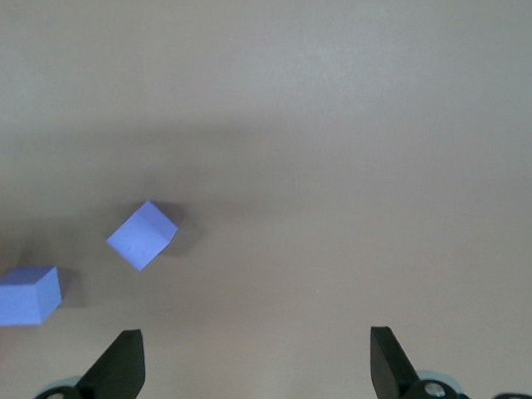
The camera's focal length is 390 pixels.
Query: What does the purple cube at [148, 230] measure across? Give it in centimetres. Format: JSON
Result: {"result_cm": 7.7}
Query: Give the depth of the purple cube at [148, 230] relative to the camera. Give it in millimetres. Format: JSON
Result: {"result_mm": 507}
